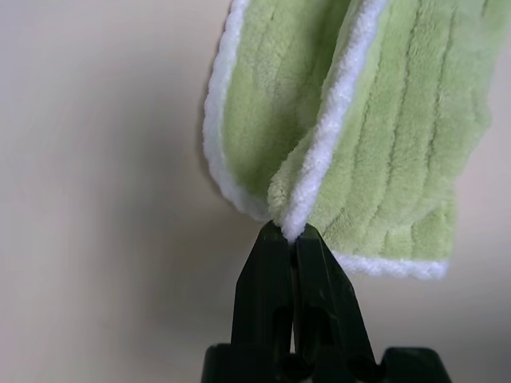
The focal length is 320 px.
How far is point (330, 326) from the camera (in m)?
0.070
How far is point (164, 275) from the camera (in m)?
0.171
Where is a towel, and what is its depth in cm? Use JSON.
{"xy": [323, 163], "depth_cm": 10.1}
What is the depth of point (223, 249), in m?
0.168
